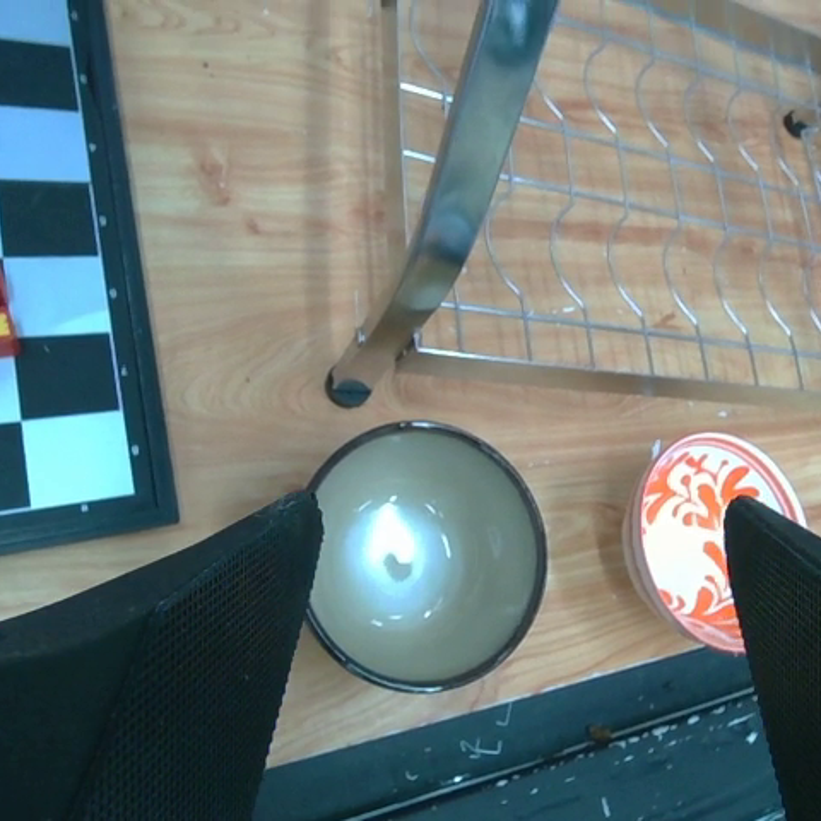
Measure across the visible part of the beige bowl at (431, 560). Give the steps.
Real span ≈ 11.1 cm
Edges: (426, 690), (429, 423)
Span in the image = sqrt((429 - 426)^2 + (690 - 423)^2) = 267 px
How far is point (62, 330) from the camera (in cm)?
30.4
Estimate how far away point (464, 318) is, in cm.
41.8
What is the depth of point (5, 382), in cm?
29.0
